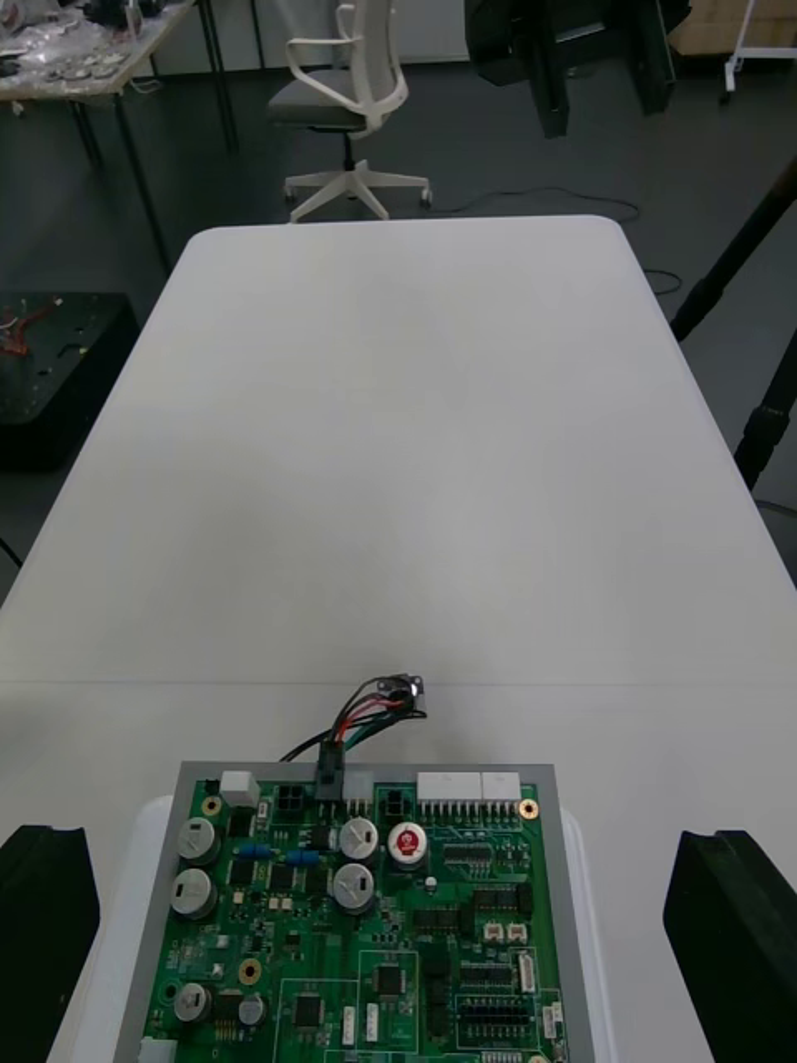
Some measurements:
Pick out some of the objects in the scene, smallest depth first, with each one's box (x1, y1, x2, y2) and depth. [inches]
green circuit board: [144, 779, 568, 1063]; 10.9 in
black wire connector: [315, 737, 345, 804]; 12.6 in
black tripod: [671, 158, 797, 490]; 36.3 in
white office chair: [269, 0, 432, 223]; 92.0 in

